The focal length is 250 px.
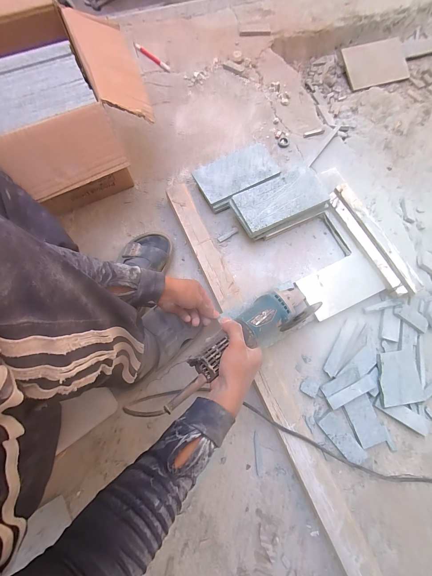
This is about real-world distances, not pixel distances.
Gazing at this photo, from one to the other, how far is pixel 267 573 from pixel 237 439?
21.1 cm

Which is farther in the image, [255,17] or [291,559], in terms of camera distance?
[255,17]

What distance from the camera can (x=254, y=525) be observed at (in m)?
0.459

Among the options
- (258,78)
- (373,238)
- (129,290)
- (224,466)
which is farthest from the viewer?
(258,78)

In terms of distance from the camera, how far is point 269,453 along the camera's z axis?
0.493 m

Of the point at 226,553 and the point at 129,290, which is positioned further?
the point at 226,553

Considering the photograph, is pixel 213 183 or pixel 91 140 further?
pixel 213 183

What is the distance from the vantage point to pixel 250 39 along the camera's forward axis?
0.829 metres

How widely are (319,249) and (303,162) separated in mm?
240

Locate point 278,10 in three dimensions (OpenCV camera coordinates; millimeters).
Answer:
(210, -941, 864)

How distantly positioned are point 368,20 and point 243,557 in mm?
1532

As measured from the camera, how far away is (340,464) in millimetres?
488

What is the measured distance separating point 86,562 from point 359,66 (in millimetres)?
1326

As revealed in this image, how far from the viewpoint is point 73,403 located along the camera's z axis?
0.433 m

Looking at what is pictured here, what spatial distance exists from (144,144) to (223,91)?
0.971 ft

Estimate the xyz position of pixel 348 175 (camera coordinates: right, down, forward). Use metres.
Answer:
(0.347, -0.295, 0.666)

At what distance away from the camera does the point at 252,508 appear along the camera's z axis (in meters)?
0.467

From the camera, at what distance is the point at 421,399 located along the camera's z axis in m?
0.508

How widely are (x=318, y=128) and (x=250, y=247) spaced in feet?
1.404

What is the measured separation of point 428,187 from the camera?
736 mm

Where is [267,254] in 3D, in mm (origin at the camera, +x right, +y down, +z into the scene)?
(123, -81, 606)

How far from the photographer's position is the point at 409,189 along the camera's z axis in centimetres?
73.3

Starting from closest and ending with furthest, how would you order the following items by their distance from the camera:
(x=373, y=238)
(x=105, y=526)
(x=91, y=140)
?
(x=105, y=526) → (x=91, y=140) → (x=373, y=238)
